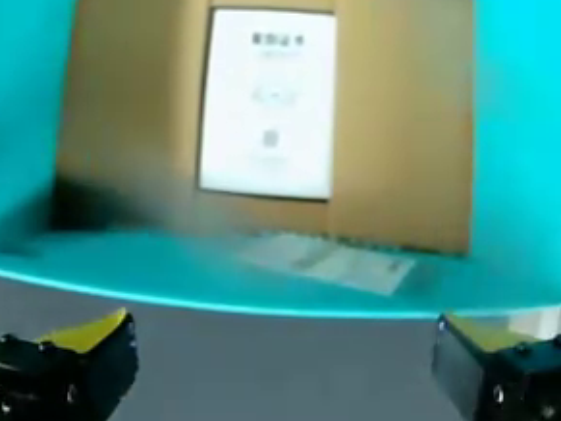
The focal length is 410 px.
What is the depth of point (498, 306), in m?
0.194
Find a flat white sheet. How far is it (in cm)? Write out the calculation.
Location: (270, 103)
Endpoints: (264, 195), (274, 9)
Size in the image = √((274 − 264)² + (195 − 9)²) = 186 px
Real size ≈ 16.4 cm
Depth = focal length × real size ÷ size in the image = 410 × 16.4 ÷ 186 = 36.2 cm
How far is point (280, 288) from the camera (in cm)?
21.9
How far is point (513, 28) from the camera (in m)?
0.268
